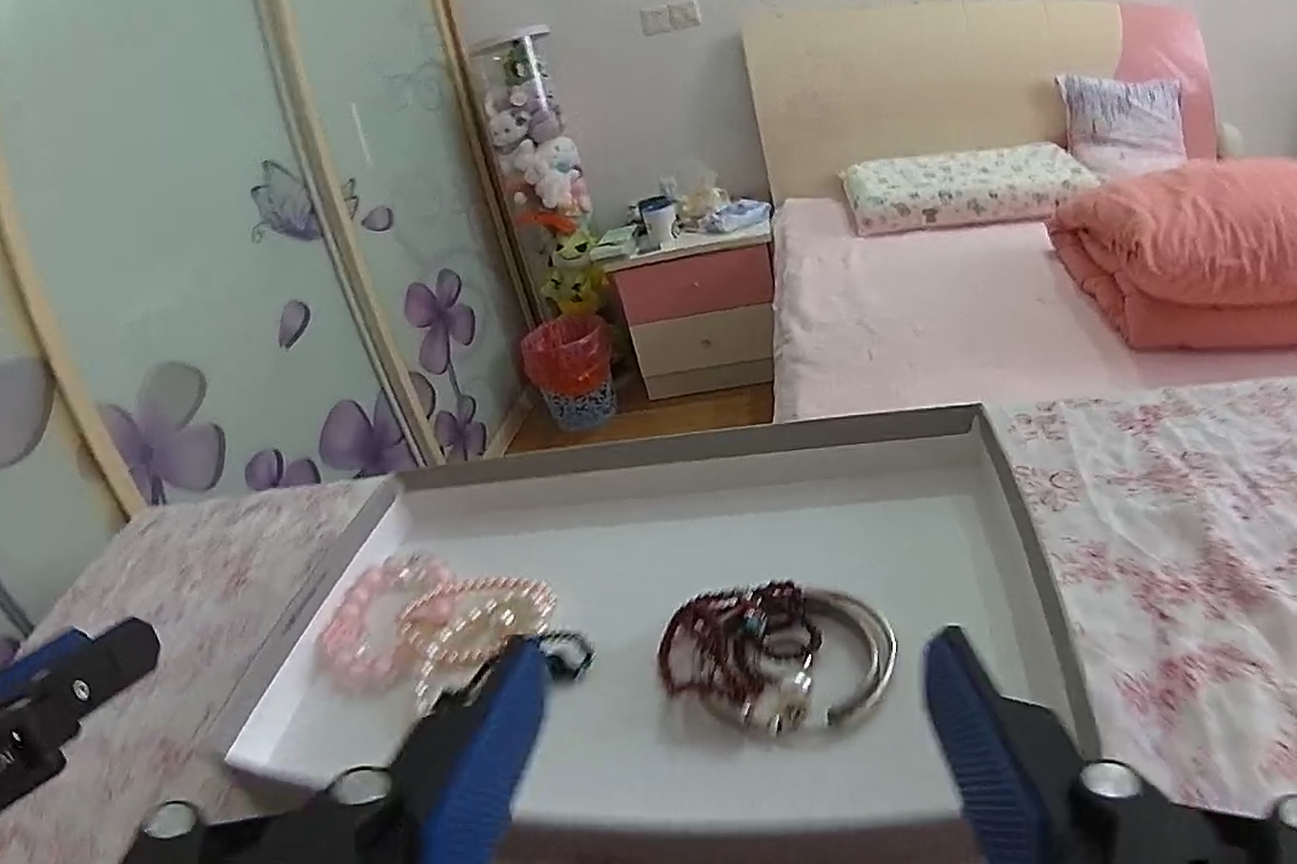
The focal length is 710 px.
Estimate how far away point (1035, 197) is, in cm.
156.9
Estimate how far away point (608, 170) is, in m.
2.13
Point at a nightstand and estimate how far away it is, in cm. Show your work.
Position in the image: (696, 299)
Opposite edges: (684, 234), (708, 391)
Size in the image = √((708 - 684)² + (391 - 234)²) = 159 px
Actual size ≈ 47.5 cm
Depth = focal length × actual size / size in the image = 710 × 47.5 / 159 = 212.1 cm
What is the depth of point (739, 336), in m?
2.02
